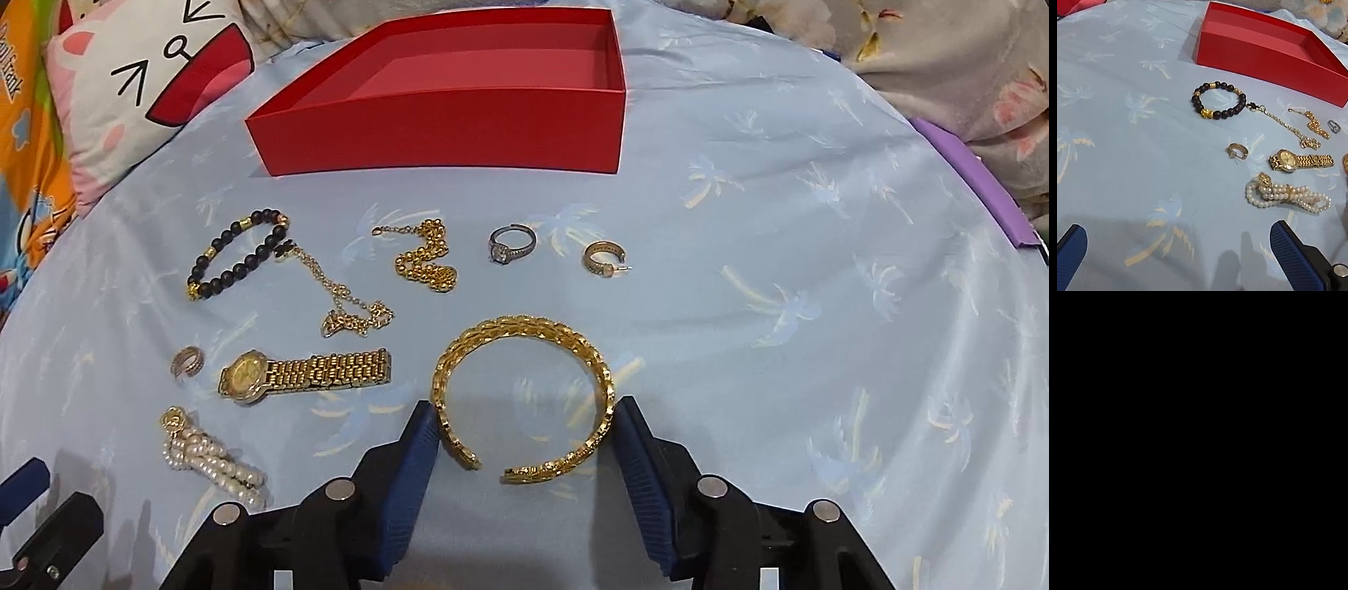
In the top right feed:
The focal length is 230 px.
Along the camera's viewing axis, the spot at (1342,227) is 6.2 inches out.
From where the picture was taken, the spot at (1272,179) is about 7.0 inches away.
Of the spot at (1186,176) and the spot at (1254,13), the one in front from the camera's view is the spot at (1186,176).
The spot at (1232,16) appears at a camera distance of 17.4 inches.
The depth of the spot at (1343,24) is 20.5 inches.
